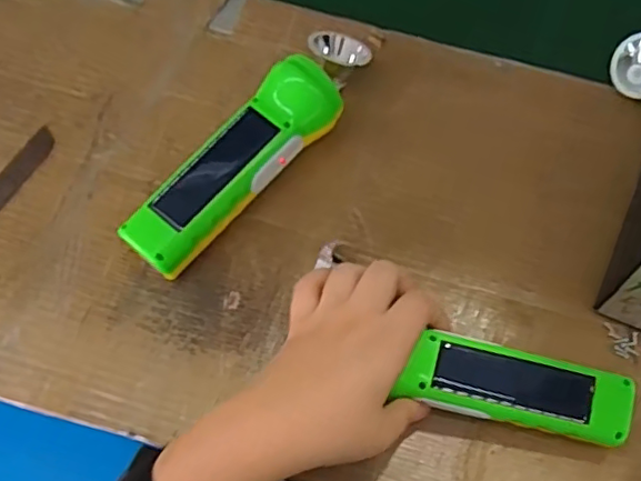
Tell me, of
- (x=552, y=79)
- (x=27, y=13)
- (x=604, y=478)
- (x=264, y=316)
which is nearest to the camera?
(x=604, y=478)

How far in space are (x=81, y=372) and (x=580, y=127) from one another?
0.377 meters

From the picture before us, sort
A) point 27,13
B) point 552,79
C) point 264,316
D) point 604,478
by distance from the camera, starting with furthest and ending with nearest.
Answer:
point 27,13
point 552,79
point 264,316
point 604,478

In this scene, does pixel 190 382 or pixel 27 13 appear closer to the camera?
pixel 190 382

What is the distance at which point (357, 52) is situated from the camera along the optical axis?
473 mm

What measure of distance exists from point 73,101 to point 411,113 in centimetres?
23.9

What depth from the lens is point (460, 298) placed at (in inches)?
15.70

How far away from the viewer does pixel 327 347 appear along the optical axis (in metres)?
0.309

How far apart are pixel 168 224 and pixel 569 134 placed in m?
0.284

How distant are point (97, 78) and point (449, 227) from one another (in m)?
0.273

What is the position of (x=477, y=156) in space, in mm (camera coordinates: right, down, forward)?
(115, -59, 453)

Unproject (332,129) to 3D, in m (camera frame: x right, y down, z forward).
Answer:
(0.012, -0.073, 0.449)

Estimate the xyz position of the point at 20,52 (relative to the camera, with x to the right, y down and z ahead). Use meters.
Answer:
(-0.212, -0.130, 0.510)

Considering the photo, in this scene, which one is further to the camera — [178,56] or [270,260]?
[178,56]

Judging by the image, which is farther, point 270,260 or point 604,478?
point 270,260

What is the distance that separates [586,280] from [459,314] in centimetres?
9.0

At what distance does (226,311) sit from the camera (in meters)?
0.409

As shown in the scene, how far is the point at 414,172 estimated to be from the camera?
1.473ft

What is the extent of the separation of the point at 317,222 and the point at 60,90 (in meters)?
0.211

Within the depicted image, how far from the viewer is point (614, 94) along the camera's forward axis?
46.0cm

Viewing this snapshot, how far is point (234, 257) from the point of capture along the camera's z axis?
425mm

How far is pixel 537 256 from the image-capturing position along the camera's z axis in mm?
412

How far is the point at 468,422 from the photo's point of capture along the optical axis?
0.364 metres
